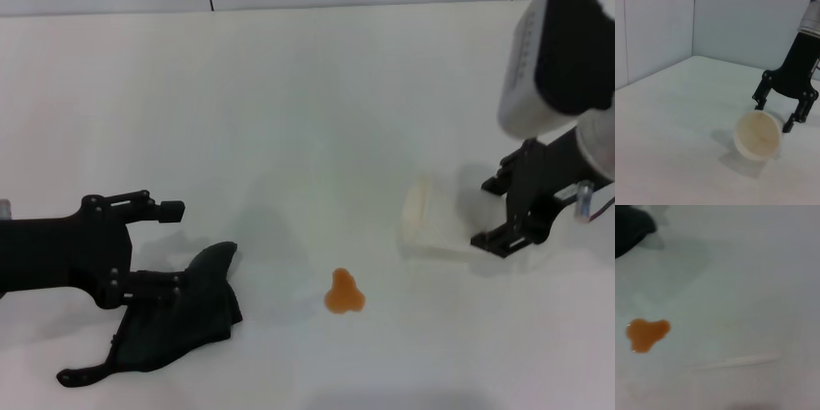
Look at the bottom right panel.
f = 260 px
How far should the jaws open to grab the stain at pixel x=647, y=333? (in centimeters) About 3.9 centimetres
